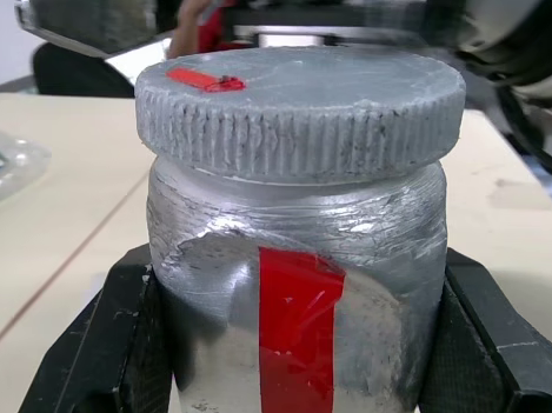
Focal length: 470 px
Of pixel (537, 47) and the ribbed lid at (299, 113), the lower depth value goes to the ribbed lid at (299, 113).
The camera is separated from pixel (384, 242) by 6 centimetres.
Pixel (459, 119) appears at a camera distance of 7 centimetres.
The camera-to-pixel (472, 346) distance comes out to 7 centimetres.
